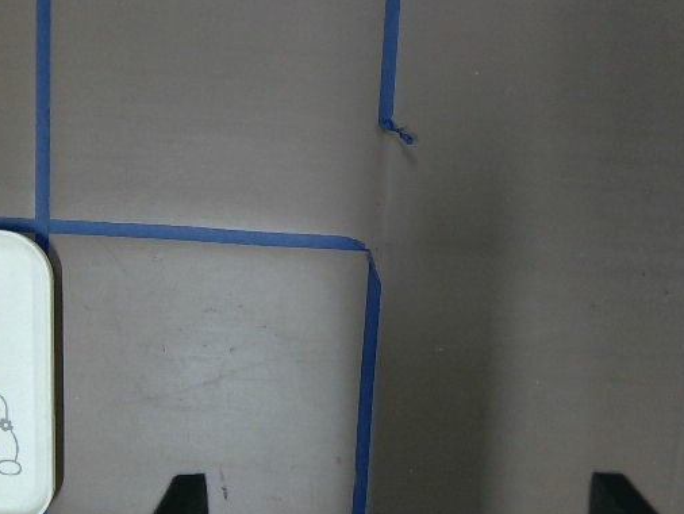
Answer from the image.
Q: At what distance from the camera does the spot at pixel x=457, y=417 appear?
A: 0.464m.
Q: How far off is the spot at pixel x=103, y=349 from whoever took this picture?
A: 0.464m.
Q: distance camera the spot at pixel x=33, y=89
A: 0.443m.
Q: What's the camera depth reading for the spot at pixel x=625, y=185?
A: 0.441m.
Q: need distance the spot at pixel x=457, y=417 to the spot at pixel x=625, y=185
A: 0.206m.
